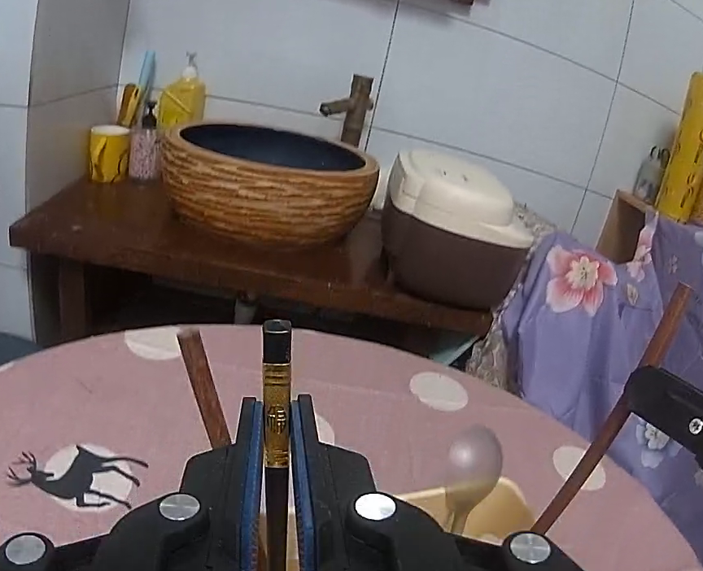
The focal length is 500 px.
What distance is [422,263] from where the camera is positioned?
0.741 metres

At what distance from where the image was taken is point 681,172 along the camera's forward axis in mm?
988

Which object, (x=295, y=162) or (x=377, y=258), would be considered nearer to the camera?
(x=377, y=258)

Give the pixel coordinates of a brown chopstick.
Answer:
[203, 390]

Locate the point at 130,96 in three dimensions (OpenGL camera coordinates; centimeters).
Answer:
(-47.5, 42.1, -96.5)

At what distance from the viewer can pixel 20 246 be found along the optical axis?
678 mm

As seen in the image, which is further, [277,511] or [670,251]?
[670,251]

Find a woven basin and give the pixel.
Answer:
(268, 182)

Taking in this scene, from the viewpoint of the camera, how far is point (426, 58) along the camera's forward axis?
1.054 m

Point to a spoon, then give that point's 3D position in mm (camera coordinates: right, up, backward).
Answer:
(476, 459), at (61, -82, -223)

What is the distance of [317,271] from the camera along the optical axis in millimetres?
773

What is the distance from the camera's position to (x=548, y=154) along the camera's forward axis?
3.857 feet

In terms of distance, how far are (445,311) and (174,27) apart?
0.844m

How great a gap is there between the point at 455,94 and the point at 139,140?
0.717 m

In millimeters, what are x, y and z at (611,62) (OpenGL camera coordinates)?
(691, 562, -1072)

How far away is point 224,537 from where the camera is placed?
0.069 metres

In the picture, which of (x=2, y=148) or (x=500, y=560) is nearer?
(x=500, y=560)

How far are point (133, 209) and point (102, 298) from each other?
0.565 feet

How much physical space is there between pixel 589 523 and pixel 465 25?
3.356ft

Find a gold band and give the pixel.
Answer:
(274,390)

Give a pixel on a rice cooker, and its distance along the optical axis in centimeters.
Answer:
(456, 227), 69.9 centimeters

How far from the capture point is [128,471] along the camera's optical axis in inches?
13.88
